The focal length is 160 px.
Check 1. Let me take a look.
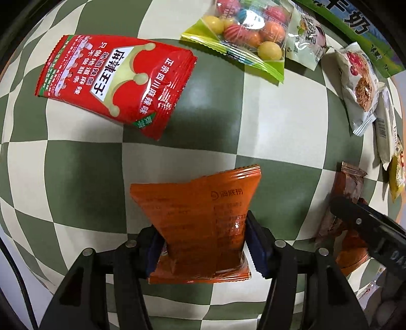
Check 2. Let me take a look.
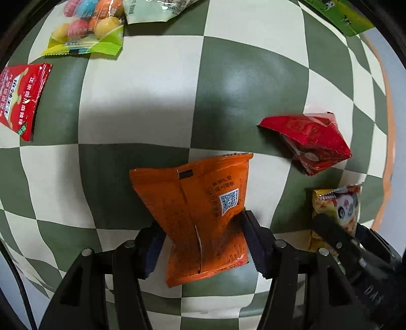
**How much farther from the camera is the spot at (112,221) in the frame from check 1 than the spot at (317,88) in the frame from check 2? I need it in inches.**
1 inch

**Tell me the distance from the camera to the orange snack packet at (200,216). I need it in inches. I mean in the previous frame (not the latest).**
3 inches

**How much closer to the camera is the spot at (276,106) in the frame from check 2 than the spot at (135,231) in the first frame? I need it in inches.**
1 inch

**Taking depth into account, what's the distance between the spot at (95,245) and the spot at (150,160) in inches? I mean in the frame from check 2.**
4 inches

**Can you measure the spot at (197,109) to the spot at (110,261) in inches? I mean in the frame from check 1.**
4 inches

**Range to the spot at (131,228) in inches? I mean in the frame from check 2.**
4 inches

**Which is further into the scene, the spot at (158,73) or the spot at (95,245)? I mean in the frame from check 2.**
the spot at (95,245)

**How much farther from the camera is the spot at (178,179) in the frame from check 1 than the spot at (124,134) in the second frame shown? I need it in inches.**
1 inch

